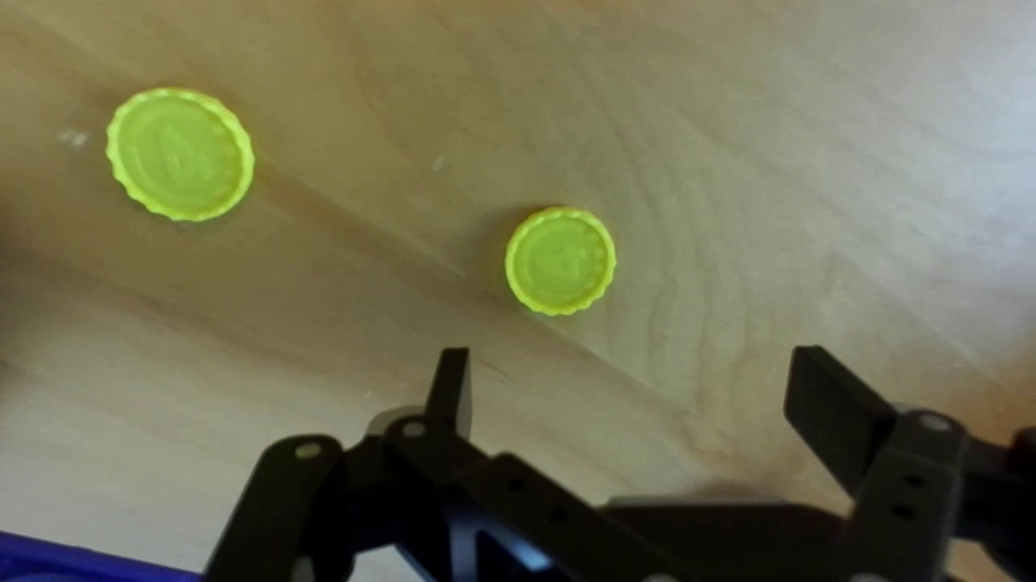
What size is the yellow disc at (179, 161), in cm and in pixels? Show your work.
True span ≈ 3.2 cm
Endpoints: (177, 219), (183, 89)
Apparent span = sqrt((183 - 177)^2 + (219 - 89)^2) = 130 px
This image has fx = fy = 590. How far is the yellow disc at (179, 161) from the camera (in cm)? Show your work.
Distance = focal length * true span / apparent span = 590 * 3.2 / 130 = 14.5 cm
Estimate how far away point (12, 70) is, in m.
0.137
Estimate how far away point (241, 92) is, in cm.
14.6
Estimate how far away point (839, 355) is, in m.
0.204
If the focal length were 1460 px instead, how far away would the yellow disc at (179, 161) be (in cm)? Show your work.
Distance = focal length * true span / apparent span = 1460 * 3.2 / 130 = 35.9 cm
